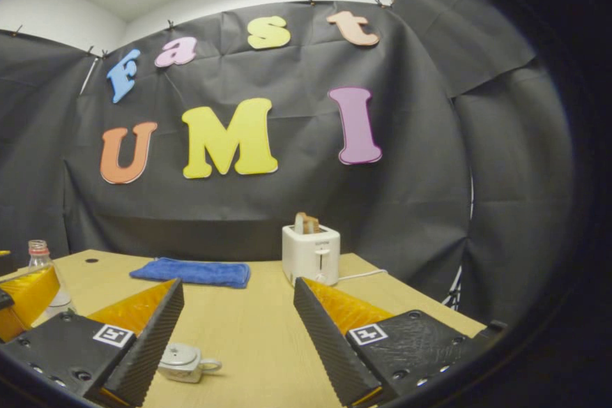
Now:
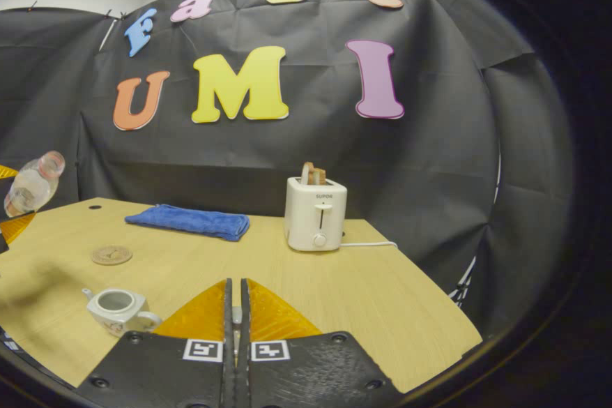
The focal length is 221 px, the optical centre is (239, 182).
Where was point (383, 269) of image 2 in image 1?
[380, 295]
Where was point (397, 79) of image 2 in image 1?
[375, 123]
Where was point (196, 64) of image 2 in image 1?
[184, 117]
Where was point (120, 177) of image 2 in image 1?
[111, 230]
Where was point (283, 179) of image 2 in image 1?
[277, 228]
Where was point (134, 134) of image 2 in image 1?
[124, 188]
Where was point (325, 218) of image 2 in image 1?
[324, 261]
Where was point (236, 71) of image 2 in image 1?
[225, 125]
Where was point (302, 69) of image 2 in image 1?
[288, 121]
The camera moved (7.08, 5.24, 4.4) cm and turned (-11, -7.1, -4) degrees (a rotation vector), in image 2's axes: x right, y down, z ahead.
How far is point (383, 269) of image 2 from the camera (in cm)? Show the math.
Same point in image 1: (380, 295)
Lens distortion: too large to triangulate
Depth by eye ≈ 33.0 cm
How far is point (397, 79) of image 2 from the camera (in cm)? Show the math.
Same point in image 1: (375, 123)
Lens distortion: too large to triangulate
Depth by eye ≈ 46.2 cm
